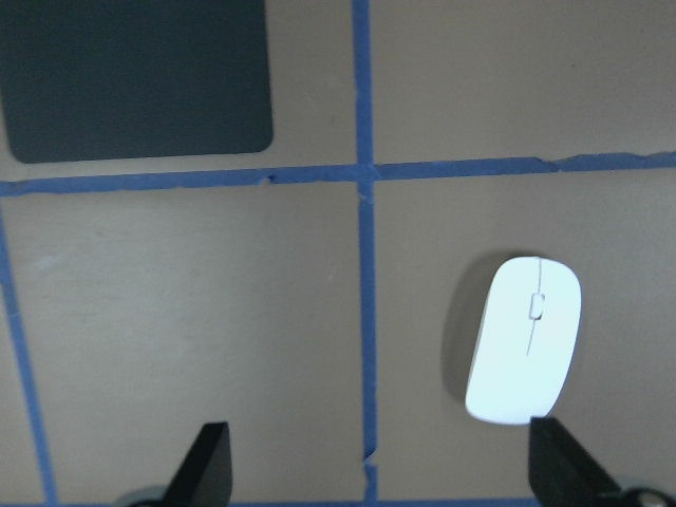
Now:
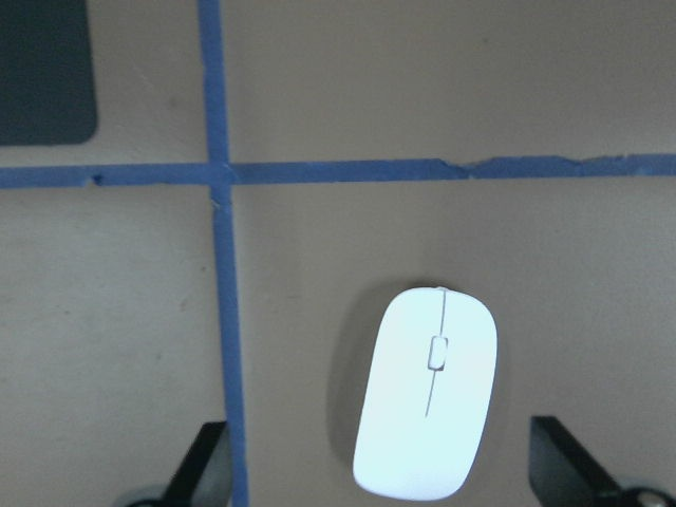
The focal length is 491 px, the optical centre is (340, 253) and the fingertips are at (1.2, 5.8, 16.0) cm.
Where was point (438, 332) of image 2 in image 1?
[537, 290]
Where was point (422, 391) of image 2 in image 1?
[524, 336]
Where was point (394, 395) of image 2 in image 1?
[503, 340]
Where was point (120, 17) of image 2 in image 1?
[294, 56]
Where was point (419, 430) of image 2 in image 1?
[522, 367]
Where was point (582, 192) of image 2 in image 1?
[646, 181]
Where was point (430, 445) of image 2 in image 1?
[529, 378]
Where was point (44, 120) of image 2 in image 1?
[234, 135]
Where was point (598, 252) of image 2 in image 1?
[657, 227]
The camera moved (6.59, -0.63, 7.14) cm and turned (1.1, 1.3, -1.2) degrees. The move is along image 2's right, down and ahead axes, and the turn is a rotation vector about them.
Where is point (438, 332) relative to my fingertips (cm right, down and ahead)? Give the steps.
Match in image 1: (537, 290)
Lens distortion: small
Corrected for the turn = (537, 290) rotated by (-1.1, -1.3, 1.2) degrees = (524, 303)
Disparity in x = 524 - 438 = 86 px
Pixels from centre = 524 - 340 = 184 px
Depth = (focal length * move right - pixels from centre * move ahead) / disparity = (491 * 6.59 - 184 * 7.14) / 86 = (3235.69 - 1313.76) / 86 = 1921.93 / 86 = 22.3 cm
Right of the camera = (x - centre x) * depth / focal length = (438 - 340) * 22.3 / 491 = 4.5 cm
Down from the camera = (y - centre y) * depth / focal length = (332 - 253) * 22.3 / 491 = 3.6 cm
Offset = (right, down, depth) - fingertips = (4.5, 3.6, 22.3) - (1.2, 5.8, 16.0) = (3.3, -2.2, 6.3) cm
Between the fingers? no
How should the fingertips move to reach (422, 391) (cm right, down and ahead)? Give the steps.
Match in image 1: (524, 336)
Lens distortion: small
Corrected for the turn = (524, 336) rotated by (-1.1, -1.3, 1.2) degrees = (510, 349)
Disparity in x = 510 - 422 = 88 px
Pixels from centre = 510 - 340 = 170 px
Depth = (focal length * move right - pixels from centre * move ahead) / disparity = (491 * 6.59 - 170 * 7.14) / 88 = (3235.69 - 1213.8) / 88 = 2021.89 / 88 = 23.0 cm
Right of the camera = (x - centre x) * depth / focal length = (422 - 340) * 23.0 / 491 = 3.8 cm
Down from the camera = (y - centre y) * depth / focal length = (391 - 253) * 23.0 / 491 = 6.5 cm
Offset = (right, down, depth) - fingertips = (3.8, 6.5, 23.0) - (1.2, 5.8, 16.0) = (2.6, 0.7, 7.0) cm
Between the fingers? no
